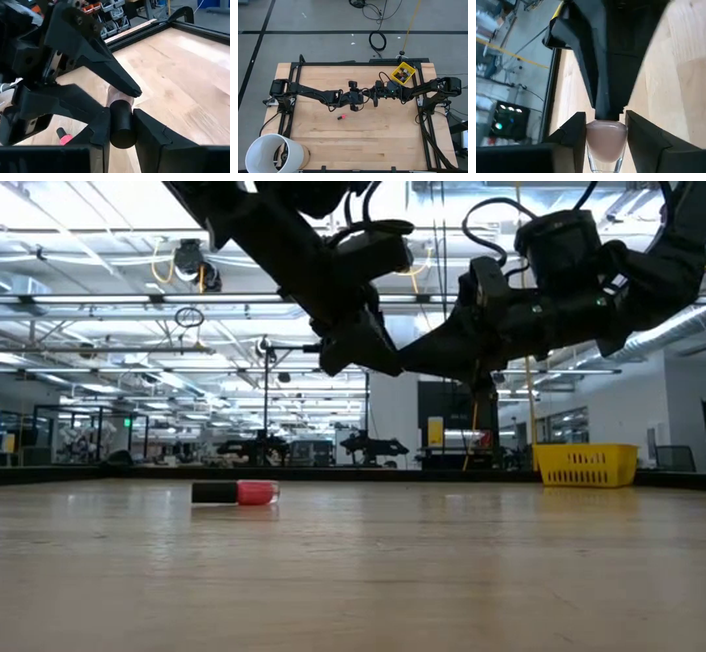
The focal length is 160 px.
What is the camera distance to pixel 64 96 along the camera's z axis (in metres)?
0.13

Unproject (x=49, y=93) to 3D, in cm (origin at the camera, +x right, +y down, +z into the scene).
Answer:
(-5.4, 0.5, 12.4)

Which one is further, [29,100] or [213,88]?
[213,88]

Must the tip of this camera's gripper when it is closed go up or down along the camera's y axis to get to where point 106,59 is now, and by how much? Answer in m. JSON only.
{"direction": "up", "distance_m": 0.038}

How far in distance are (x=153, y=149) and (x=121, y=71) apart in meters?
0.06

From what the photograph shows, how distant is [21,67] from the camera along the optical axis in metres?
0.11

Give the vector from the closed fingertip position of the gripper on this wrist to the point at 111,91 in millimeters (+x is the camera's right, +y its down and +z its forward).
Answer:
(-6, -15, 13)

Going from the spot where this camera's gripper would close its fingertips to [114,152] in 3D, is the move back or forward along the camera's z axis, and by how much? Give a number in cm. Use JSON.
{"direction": "forward", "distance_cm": 13.5}

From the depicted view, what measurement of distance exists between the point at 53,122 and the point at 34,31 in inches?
11.37

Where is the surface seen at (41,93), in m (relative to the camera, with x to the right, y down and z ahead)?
(-0.058, 0.006, 0.119)

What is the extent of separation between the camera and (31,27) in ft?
0.38

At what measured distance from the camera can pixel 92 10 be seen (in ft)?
6.55

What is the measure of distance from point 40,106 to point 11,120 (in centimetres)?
3.2

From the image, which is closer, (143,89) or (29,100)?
(29,100)

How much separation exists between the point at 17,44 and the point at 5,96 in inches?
19.56

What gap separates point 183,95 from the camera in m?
0.29

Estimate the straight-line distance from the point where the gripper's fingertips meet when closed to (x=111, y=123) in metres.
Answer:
0.02

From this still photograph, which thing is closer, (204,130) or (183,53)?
(204,130)

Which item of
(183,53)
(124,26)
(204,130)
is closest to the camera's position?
(204,130)

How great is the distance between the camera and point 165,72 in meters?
0.37

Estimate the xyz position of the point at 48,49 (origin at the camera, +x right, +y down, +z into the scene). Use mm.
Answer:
(-55, -30, 123)

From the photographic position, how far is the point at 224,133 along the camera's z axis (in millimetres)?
216

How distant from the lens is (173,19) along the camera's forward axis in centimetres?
56.9

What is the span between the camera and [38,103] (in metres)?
0.12

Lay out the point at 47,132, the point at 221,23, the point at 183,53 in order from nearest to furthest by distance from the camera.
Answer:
1. the point at 47,132
2. the point at 183,53
3. the point at 221,23

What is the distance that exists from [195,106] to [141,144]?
0.726 ft

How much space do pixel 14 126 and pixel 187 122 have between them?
235 millimetres
